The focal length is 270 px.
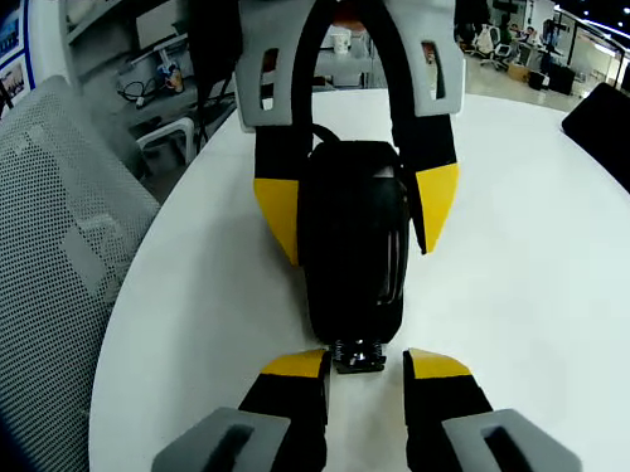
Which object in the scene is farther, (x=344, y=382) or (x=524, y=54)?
(x=524, y=54)

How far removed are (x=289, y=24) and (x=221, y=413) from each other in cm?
13.3

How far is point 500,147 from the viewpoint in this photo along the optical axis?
24.4 centimetres

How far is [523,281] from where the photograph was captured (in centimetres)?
13.6

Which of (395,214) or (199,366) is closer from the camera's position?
(395,214)

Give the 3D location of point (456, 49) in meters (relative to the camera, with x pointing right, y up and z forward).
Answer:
(0.056, 0.079, 0.080)

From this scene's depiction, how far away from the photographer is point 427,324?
13.4cm

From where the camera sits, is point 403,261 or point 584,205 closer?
point 403,261

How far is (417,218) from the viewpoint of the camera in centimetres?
11.8

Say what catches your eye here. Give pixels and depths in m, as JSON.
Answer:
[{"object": "case", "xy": [350, 233], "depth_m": 0.096}, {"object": "hook", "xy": [359, 355], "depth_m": 0.115}]

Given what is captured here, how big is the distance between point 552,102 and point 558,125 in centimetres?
370.6

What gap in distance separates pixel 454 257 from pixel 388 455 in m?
0.129

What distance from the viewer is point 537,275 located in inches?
5.36

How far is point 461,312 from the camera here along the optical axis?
13.3cm

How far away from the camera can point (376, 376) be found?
12.0cm

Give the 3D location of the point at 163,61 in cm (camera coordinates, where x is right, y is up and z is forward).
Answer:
(-65.3, 68.3, 78.4)

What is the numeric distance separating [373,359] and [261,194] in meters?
0.091

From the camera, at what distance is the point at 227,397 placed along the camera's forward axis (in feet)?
0.398
